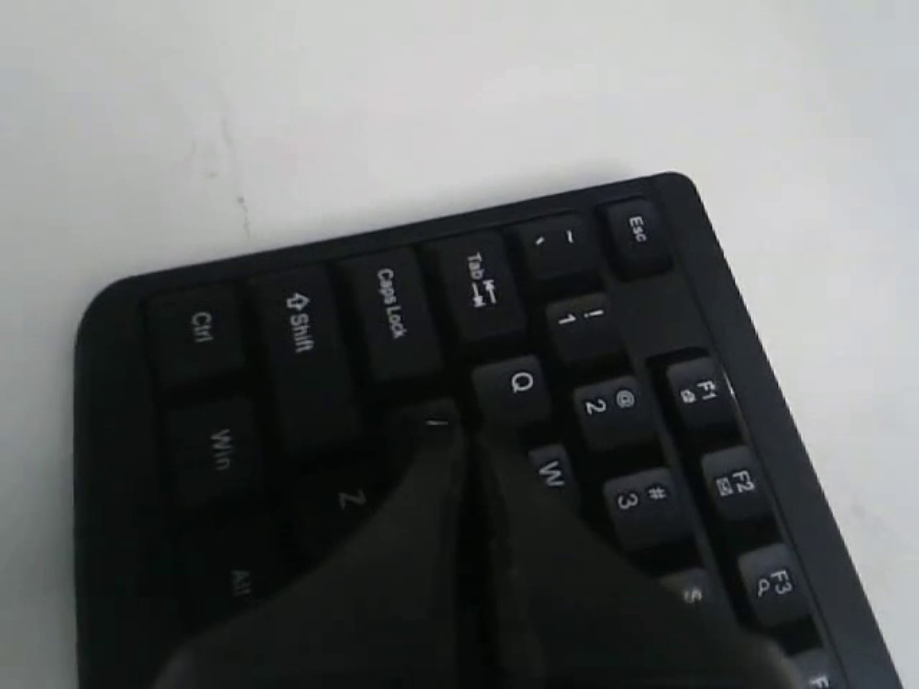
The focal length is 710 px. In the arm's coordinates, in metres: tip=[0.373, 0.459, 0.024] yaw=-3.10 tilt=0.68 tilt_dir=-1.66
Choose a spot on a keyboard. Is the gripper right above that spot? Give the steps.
Keyboard: at (576, 319)
Where the gripper would land: (446, 520)
Offset right in the picture: about 0.025 m
Offset up in the picture: about 0.040 m
Picture right, in the arm's axes = (cos(yaw), sin(yaw)) = (cos(-3.10), sin(-3.10)) = (-0.999, -0.042)
Picture up, in the arm's axes = (-sin(yaw), cos(yaw)) = (0.042, -0.999)
Move = offset right * picture right + offset up * picture up = 0.025 * (-0.999, -0.042) + 0.040 * (0.042, -0.999) = (-0.023, -0.041) m
New position = tip + move = (0.373, 0.459) + (-0.023, -0.041) = (0.350, 0.418) m
Distance to move = sqrt((-0.023)^2 + (-0.041)^2) = 0.047 m
Lined up (within 0.02 m)? 0.047 >= 0.02, so no
